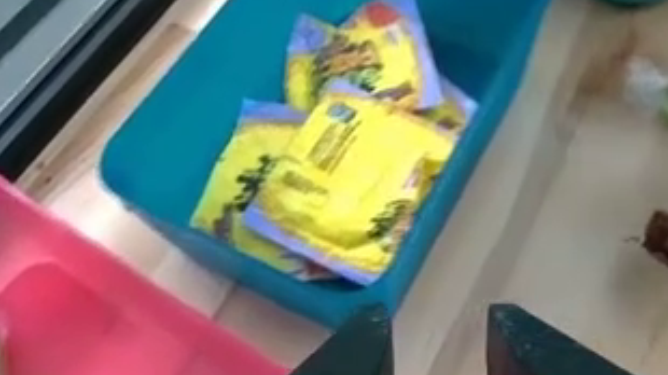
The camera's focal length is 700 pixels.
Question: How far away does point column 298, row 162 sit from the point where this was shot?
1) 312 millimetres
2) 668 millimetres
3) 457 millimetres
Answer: 1)

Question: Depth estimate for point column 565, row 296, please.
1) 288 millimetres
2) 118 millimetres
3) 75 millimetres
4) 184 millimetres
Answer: 1)

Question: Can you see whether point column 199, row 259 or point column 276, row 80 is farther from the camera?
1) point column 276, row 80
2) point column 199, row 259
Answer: 1)

